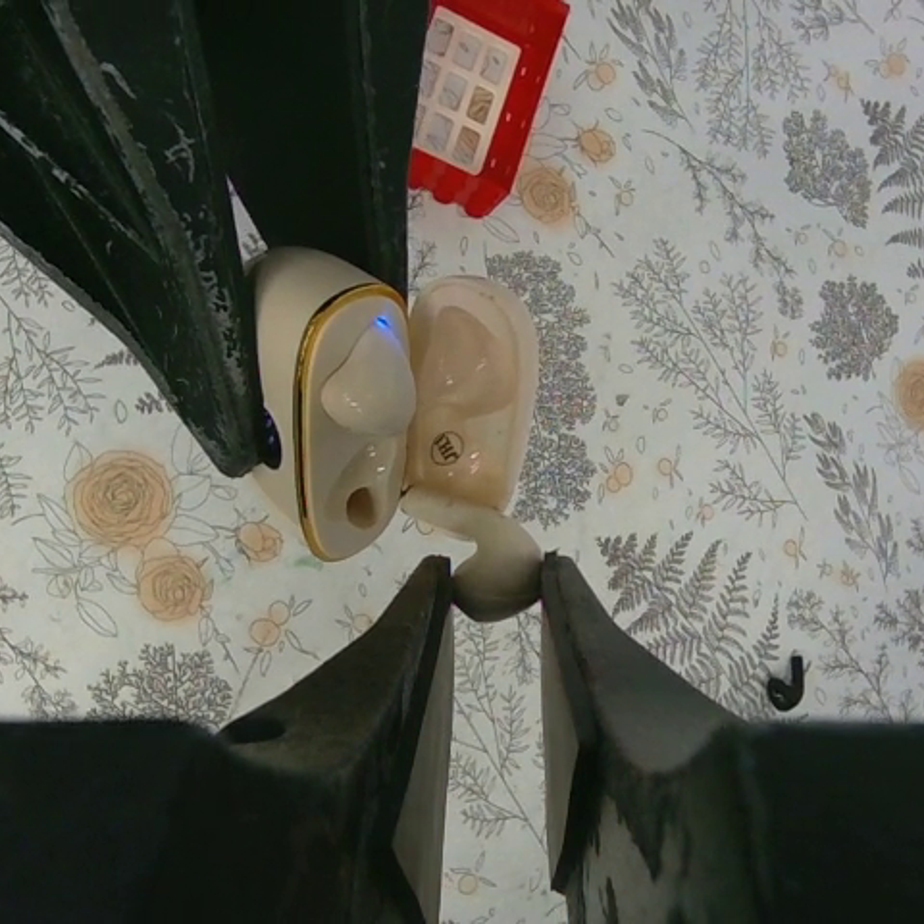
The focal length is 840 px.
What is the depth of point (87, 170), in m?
0.121
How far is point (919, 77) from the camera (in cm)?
49.0
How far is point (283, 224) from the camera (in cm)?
15.2
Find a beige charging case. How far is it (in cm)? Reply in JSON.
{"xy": [399, 385], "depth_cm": 12.6}
